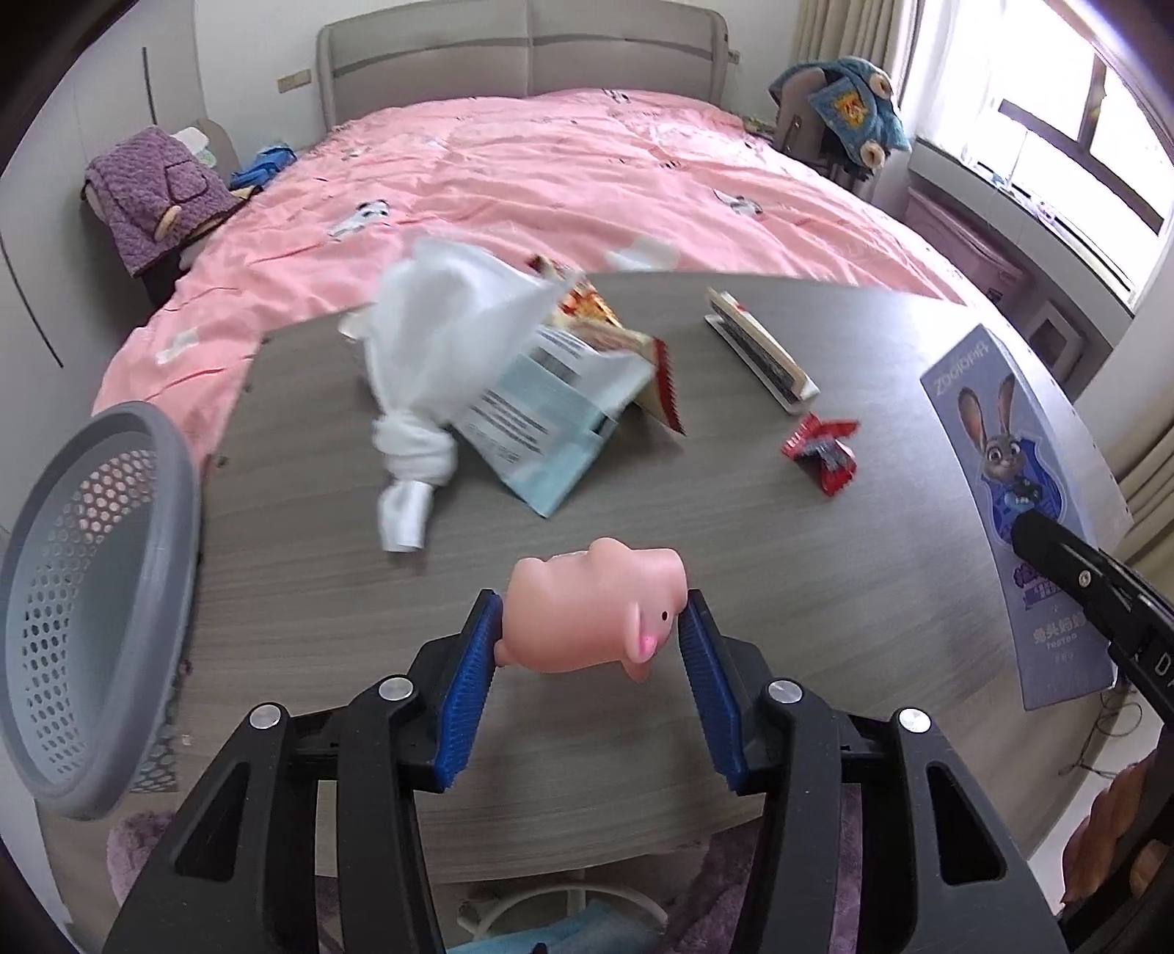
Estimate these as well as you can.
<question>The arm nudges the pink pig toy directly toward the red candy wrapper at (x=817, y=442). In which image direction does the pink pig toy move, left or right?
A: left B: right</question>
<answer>B</answer>
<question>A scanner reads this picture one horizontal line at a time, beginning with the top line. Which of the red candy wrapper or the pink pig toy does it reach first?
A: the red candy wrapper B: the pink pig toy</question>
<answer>A</answer>
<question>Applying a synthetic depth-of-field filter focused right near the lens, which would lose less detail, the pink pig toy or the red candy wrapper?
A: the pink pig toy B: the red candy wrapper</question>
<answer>A</answer>
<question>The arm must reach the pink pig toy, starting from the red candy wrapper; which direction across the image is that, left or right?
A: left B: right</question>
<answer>A</answer>
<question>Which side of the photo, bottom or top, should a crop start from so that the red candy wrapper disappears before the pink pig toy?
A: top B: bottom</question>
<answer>A</answer>
